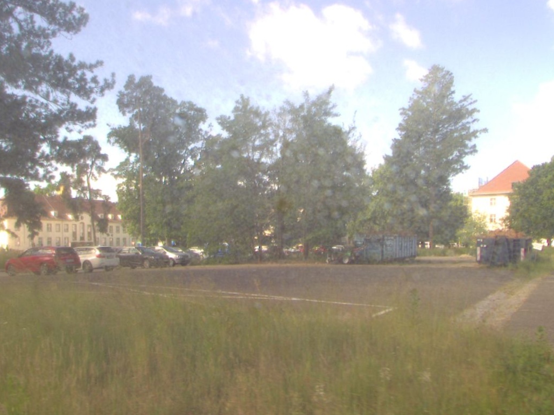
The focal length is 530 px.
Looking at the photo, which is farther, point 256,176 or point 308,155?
point 256,176

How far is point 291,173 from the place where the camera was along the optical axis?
3085cm

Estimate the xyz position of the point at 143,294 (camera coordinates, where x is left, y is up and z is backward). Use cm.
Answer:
(147, -92, -567)

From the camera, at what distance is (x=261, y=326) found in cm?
536

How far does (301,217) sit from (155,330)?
2758 cm

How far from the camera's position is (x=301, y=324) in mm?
5955

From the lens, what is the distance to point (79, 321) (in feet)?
18.2

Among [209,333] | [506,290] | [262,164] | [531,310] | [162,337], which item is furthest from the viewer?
[262,164]

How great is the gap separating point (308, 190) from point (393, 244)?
6076 millimetres

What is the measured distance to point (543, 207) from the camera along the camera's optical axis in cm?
6882

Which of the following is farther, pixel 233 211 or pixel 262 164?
pixel 233 211

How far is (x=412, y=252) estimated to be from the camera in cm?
3687

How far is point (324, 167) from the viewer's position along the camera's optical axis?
1223 inches

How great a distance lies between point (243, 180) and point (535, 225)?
47325 millimetres

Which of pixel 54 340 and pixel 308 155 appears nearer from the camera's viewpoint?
pixel 54 340

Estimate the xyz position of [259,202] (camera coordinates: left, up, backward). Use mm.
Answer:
(1118, 254, -32400)

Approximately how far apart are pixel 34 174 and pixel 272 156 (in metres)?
15.7

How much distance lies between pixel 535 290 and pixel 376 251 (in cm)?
1595

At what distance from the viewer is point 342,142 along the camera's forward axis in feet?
113

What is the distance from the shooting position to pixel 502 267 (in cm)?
2835

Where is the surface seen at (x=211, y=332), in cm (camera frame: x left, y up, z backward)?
(72, -131, -566)

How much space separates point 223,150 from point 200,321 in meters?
28.0

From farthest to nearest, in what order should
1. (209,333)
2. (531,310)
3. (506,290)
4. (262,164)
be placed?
1. (262,164)
2. (506,290)
3. (531,310)
4. (209,333)
